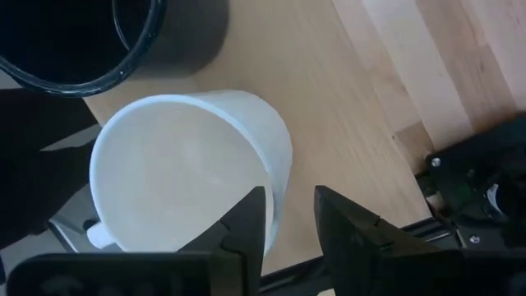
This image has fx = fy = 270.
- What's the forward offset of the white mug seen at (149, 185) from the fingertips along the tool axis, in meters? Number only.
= 0.036
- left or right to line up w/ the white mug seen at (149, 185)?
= left
